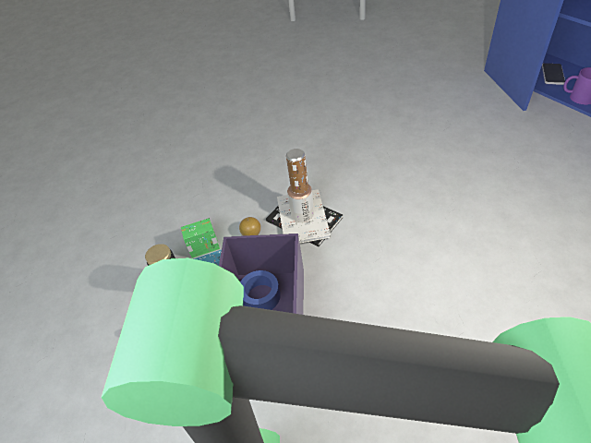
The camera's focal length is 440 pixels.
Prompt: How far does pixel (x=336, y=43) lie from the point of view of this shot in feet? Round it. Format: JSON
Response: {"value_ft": 7}

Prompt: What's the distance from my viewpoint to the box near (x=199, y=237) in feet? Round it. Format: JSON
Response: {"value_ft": 4}

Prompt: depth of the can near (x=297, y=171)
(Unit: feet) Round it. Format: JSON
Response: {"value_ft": 4}

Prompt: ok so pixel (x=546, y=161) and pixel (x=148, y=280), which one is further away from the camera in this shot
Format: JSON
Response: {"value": "pixel (x=546, y=161)"}

